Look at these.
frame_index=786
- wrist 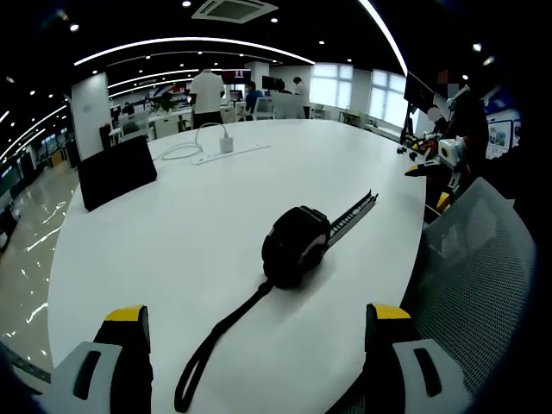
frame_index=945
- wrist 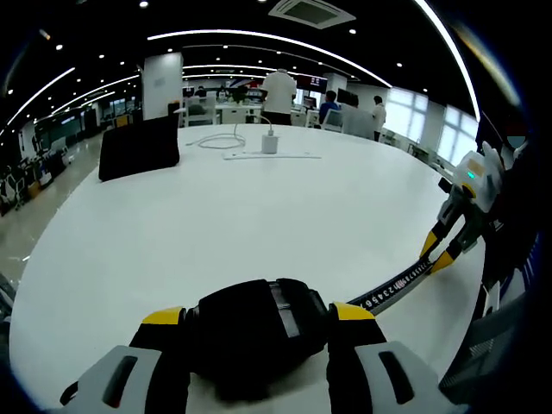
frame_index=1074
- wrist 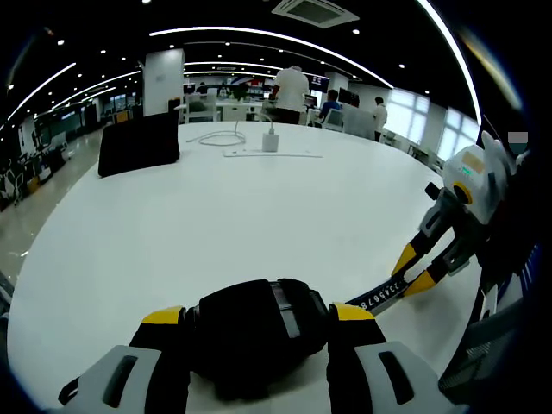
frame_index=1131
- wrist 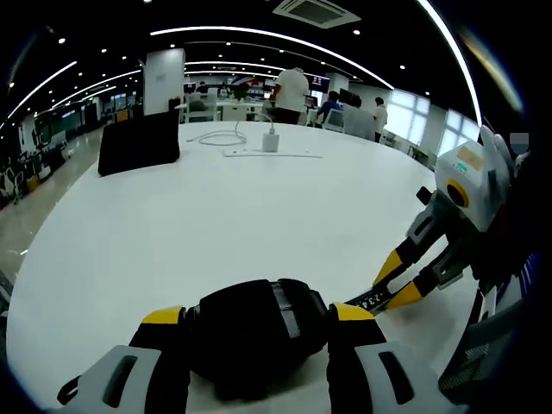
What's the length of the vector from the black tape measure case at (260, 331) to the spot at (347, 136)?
about 118.6 cm
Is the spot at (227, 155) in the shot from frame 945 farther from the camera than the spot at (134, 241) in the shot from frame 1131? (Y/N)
Y
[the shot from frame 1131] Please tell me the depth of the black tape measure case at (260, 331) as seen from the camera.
about 6.8 cm
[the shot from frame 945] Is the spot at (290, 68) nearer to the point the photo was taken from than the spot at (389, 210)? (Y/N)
N
